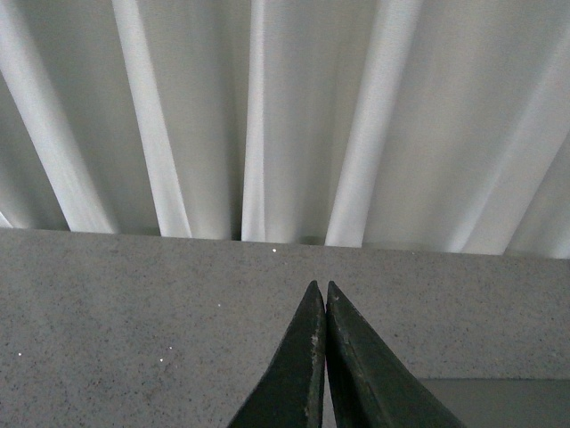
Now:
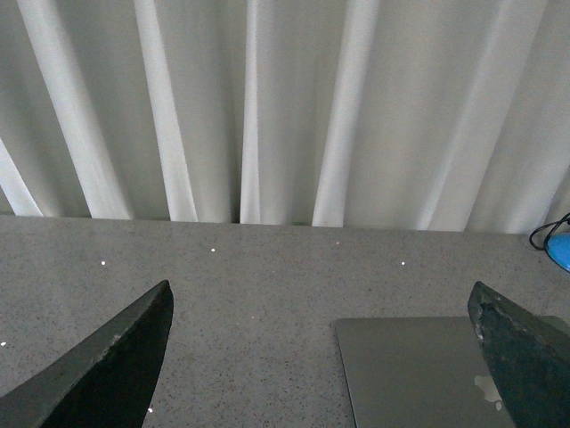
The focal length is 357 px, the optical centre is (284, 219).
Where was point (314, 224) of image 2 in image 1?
[328, 243]
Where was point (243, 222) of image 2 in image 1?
[245, 239]
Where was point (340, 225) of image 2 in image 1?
[358, 245]
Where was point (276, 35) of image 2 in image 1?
[289, 16]
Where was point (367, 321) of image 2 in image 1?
hidden
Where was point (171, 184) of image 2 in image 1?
[160, 195]
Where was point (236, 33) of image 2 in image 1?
[238, 13]
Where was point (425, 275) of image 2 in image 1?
[462, 316]
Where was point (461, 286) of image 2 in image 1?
[507, 332]
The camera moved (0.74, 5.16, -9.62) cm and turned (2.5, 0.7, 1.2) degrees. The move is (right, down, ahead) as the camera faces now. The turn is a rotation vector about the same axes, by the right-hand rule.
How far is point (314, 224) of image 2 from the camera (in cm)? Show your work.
Same point in image 1: (328, 243)
Lens distortion: small
With the camera's turn undone = (328, 243) rotated by (-2.5, -0.7, -1.2) degrees = (324, 258)
Disparity in y = 258 - 224 = 34 px
Pixels from centre = 258 - 219 = 39 px
Depth = (focal length · move down - pixels from centre · move ahead) / disparity = (357 · 5.16 - 39 · (-9.62)) / 34 = (1842.12 - (-375.18)) / 34 = 2217.3 / 34 = 65.2 cm
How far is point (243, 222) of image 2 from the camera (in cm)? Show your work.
Same point in image 1: (245, 239)
Lens distortion: small
With the camera's turn undone = (245, 239) rotated by (-2.5, -0.7, -1.2) degrees = (241, 256)
Disparity in y = 256 - 222 = 34 px
Pixels from centre = 256 - 219 = 37 px
Depth = (focal length · move down - pixels from centre · move ahead) / disparity = (357 · 5.16 - 37 · (-9.62)) / 34 = (1842.12 - (-355.94)) / 34 = 2198.06 / 34 = 64.6 cm
